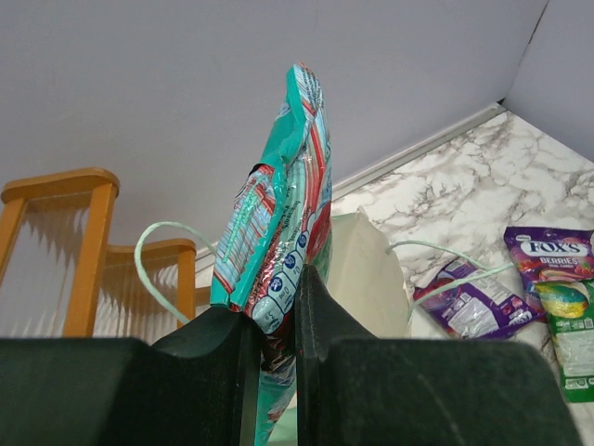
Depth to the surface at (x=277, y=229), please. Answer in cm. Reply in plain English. The depth of the surface at (x=277, y=229) is 11.1cm.
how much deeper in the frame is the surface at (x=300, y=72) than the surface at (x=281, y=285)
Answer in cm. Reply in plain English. Along the optical axis, the surface at (x=300, y=72) lies beyond the surface at (x=281, y=285) by 5.9cm.
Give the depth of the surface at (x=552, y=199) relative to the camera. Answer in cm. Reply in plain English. Measured from the camera, the surface at (x=552, y=199) is 68.1cm away.
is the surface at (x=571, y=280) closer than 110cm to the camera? yes
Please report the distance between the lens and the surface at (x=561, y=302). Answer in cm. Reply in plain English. Measured from the camera, the surface at (x=561, y=302) is 51.1cm away.
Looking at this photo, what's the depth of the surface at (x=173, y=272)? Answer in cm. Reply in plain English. The distance between the camera and the surface at (x=173, y=272) comes out to 46.4cm.
